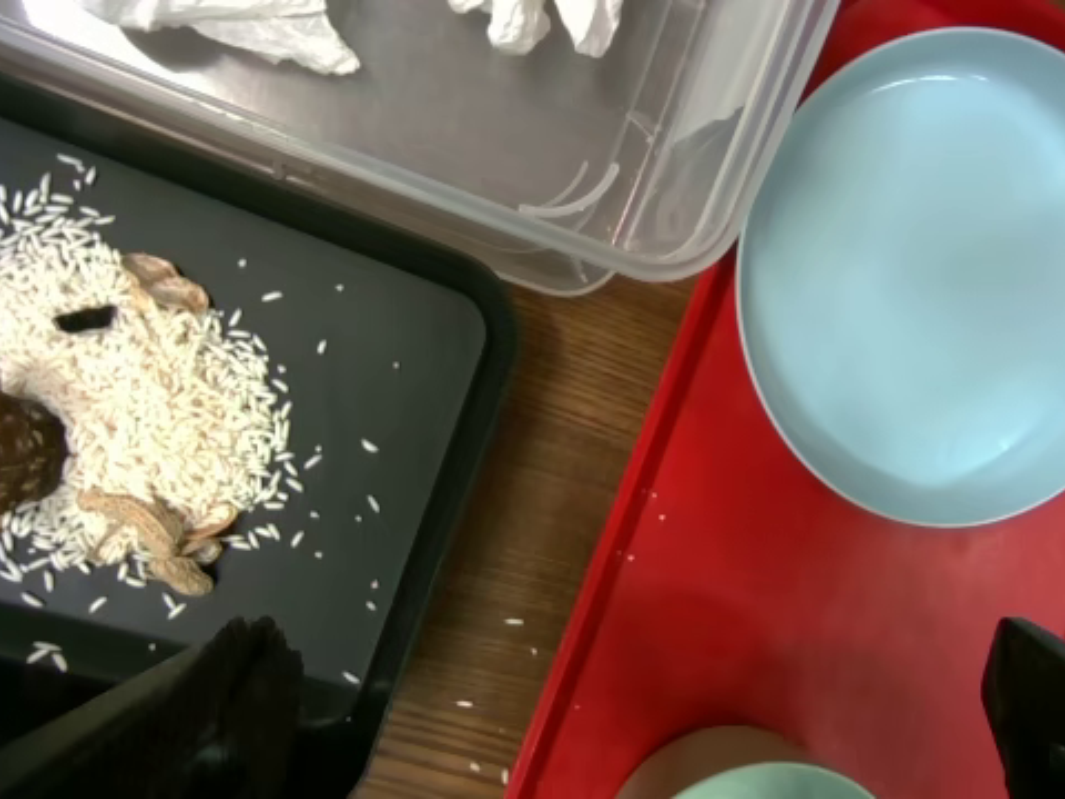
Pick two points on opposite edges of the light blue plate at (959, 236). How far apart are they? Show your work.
Actual size ≈ 18.9 cm
Edge pixels: (859, 505), (1058, 52)
Apparent size = √((1058 − 859)² + (505 − 52)²) = 495 px
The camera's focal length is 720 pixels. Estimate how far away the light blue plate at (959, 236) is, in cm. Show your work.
Distance = focal length × actual size ÷ apparent size = 720 × 18.9 ÷ 495 = 27.5 cm
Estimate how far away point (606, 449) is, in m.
0.271
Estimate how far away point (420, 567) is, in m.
0.253
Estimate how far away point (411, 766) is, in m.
0.269
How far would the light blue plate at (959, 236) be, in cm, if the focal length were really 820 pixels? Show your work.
Distance = focal length × actual size ÷ apparent size = 820 × 18.9 ÷ 495 = 31.3 cm
